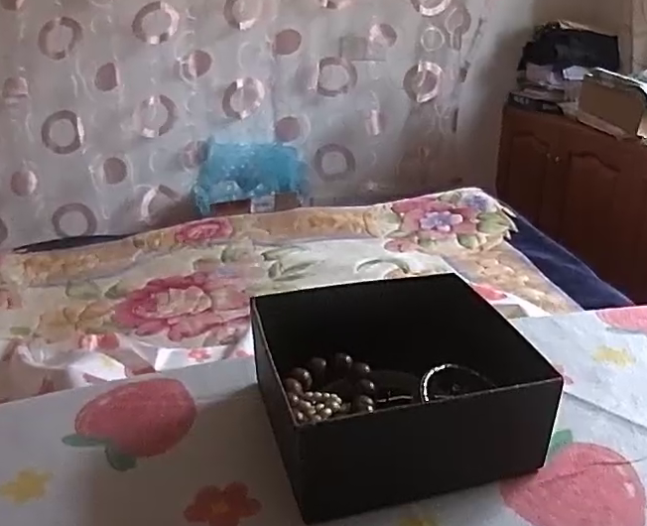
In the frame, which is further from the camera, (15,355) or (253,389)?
(15,355)

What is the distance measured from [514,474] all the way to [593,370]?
0.132 metres

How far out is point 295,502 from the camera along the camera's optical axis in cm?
27.3

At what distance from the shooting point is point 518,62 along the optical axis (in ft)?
7.425

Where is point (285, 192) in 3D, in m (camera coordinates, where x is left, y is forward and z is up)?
(0.132, 2.056, 0.241)

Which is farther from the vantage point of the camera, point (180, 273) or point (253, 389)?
point (180, 273)

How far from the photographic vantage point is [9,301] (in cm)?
116.2

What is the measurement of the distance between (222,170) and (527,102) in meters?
1.160

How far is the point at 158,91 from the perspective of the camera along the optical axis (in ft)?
6.542

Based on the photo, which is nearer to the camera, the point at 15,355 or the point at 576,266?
the point at 15,355

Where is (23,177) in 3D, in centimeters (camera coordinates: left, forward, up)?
(104.2, 193.7, 35.4)

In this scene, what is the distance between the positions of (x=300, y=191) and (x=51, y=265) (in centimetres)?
95.6

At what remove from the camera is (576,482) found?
274 mm

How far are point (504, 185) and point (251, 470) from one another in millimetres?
2258

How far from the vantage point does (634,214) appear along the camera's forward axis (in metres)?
1.680

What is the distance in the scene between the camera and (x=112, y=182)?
2047 millimetres

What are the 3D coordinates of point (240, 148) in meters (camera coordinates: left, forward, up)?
(0.300, 2.143, 0.413)

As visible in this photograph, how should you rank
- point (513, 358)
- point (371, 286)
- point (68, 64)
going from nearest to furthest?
point (513, 358) → point (371, 286) → point (68, 64)

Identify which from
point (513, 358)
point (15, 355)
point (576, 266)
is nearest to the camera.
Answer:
point (513, 358)

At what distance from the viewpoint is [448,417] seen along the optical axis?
0.253m

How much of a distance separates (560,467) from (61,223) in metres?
2.065

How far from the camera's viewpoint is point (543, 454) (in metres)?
0.279

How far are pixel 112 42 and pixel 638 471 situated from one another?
203.1 cm
